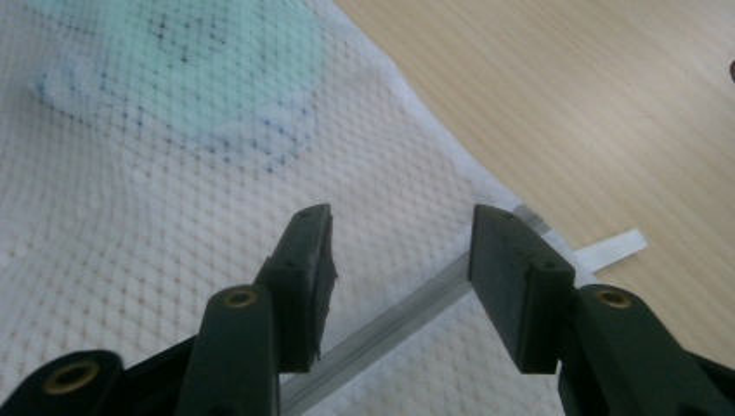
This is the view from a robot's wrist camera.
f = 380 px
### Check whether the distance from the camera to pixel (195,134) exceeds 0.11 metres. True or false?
true

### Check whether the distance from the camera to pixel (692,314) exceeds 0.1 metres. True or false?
true

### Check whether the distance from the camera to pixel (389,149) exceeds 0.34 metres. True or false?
false

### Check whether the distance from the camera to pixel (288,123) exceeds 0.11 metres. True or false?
true

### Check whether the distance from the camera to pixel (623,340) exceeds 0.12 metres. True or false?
false

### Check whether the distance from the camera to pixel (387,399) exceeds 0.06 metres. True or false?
true

